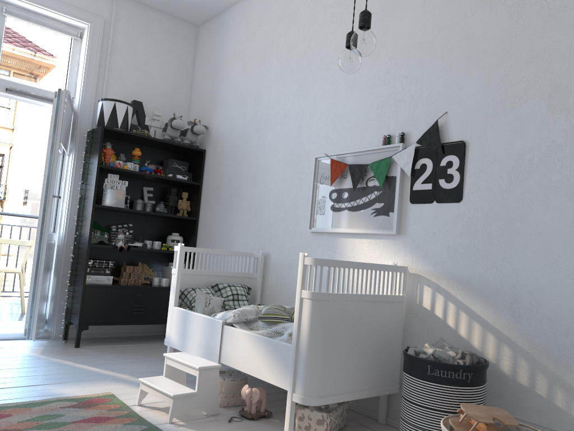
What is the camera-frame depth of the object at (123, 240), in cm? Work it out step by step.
Opposite edges: (121, 228), (121, 251)
Real span across the line of sight ≈ 18.0 cm
Span in pixels = 251 - 228 = 23 px
Focal length ≈ 500 px
Distance from the camera = focal length × real span / span in pixels = 500 × 18.0 / 23 = 391.3 cm
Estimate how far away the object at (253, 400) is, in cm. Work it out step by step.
Opposite edges: (255, 387), (255, 420)
Real span across the line of sight ≈ 16.4 cm
Span in pixels = 420 - 387 = 33 px
Distance from the camera = focal length × real span / span in pixels = 500 × 16.4 / 33 = 248.5 cm
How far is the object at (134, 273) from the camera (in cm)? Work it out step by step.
Opposite edges: (120, 274), (154, 275)
Real span across the line of sight ≈ 29.1 cm
Span in pixels = √((154 - 120)² + (275 - 274)²) = 34 px
Distance from the camera = focal length × real span / span in pixels = 500 × 29.1 / 34 = 427.9 cm
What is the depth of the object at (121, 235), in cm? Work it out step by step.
Opposite edges: (126, 224), (126, 249)
Real span across the line of sight ≈ 21.4 cm
Span in pixels = 249 - 224 = 25 px
Distance from the camera = focal length × real span / span in pixels = 500 × 21.4 / 25 = 428.0 cm
